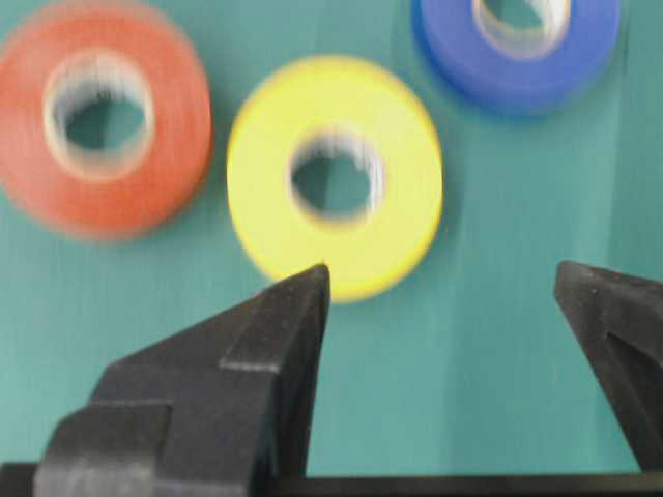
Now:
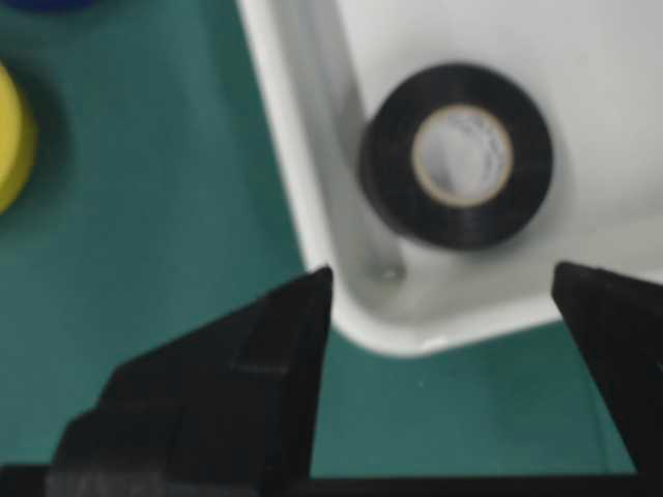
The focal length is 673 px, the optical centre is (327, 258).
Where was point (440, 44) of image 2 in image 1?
out of view
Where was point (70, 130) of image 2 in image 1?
[452, 231]
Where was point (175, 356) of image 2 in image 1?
on the gripper
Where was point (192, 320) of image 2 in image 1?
[499, 459]
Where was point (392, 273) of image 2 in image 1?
out of view
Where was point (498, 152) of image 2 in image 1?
out of view
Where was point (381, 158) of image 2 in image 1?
out of view
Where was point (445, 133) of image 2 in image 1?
out of view
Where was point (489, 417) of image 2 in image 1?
out of view
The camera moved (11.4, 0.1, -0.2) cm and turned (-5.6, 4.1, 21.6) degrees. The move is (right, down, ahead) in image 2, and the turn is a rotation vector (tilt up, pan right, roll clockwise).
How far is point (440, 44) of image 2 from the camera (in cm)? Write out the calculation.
Same point in image 1: out of view, so can't triangulate
Estimated depth: about 27.0 cm
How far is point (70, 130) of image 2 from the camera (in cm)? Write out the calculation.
Same point in image 1: (452, 231)
Lens distortion: small
With the camera's turn undone = (452, 231) rotated by (5.6, -4.1, -21.6) degrees = (374, 131)
Parallax in x = 374 - 70 = 304 px
Pixels from centre = 374 - 327 = 47 px
Depth = (focal length * move right - pixels from centre * move ahead) / parallax = (673 * 11.4 - 47 * (-0.2)) / 304 = (7672.2 - (-9.4)) / 304 = 7681.6 / 304 = 25.3 cm
